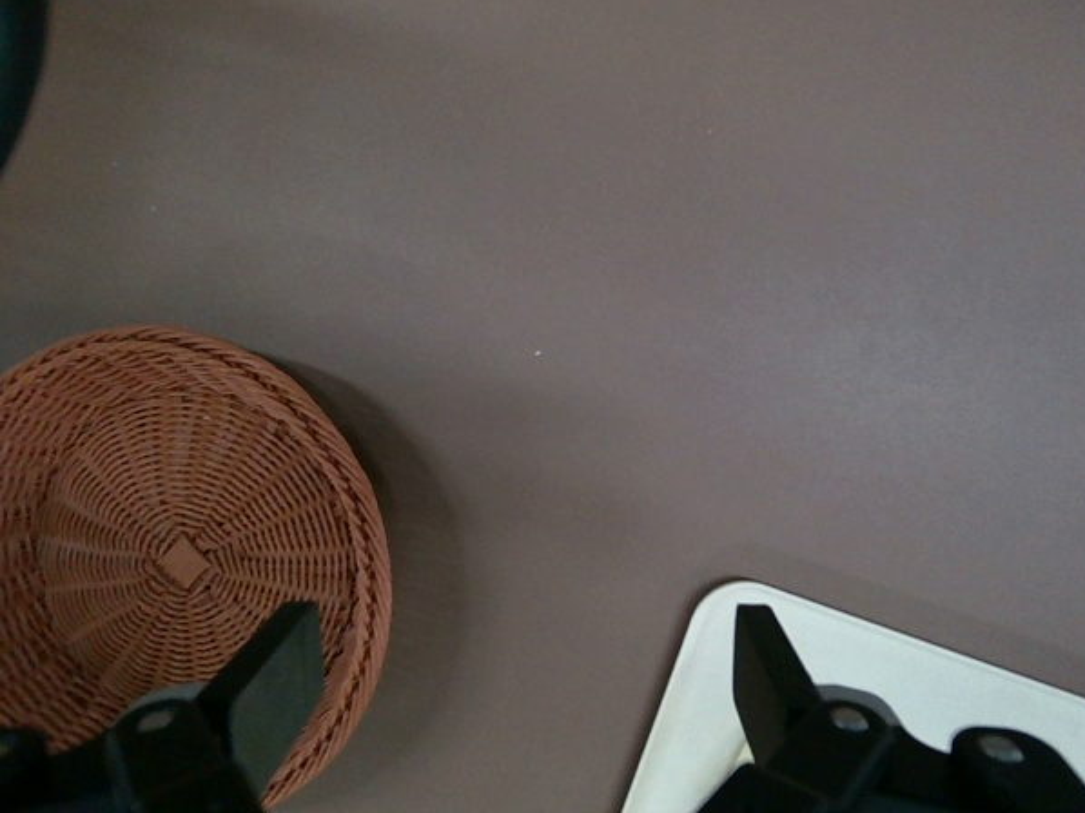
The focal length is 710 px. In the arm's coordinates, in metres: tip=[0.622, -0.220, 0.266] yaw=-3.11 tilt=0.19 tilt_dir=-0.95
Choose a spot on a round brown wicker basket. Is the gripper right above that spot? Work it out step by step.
Round brown wicker basket: pixel (184, 496)
Spot straight below the gripper: (609, 467)
Gap right in the picture ≈ -0.268 m
Gap up in the picture ≈ -0.018 m
Picture right, in the arm's axes = (cos(yaw), sin(yaw)) = (cos(-3.11), sin(-3.11)) = (-1.000, -0.032)
Picture up, in the arm's axes = (-sin(yaw), cos(yaw)) = (0.032, -1.000)
Move = gap right * picture right + gap up * picture up = -0.268 * (-1.000, -0.032) + (-0.018) * (0.032, -1.000) = (0.267, 0.027) m
Goal = tip + move = (0.622, -0.220) + (0.267, 0.027) = (0.889, -0.193) m
Length of the move = sqrt(0.267^2 + 0.027^2) = 0.268 m
Lined up (within 0.02 m)? 0.268 >= 0.02, so no
